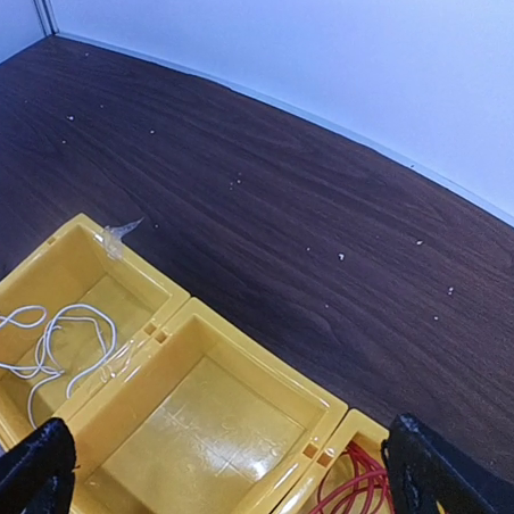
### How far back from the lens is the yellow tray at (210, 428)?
262 mm

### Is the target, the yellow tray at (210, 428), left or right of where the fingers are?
left

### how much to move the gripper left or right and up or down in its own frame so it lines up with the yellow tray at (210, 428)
left by 12 mm, then down by 146 mm

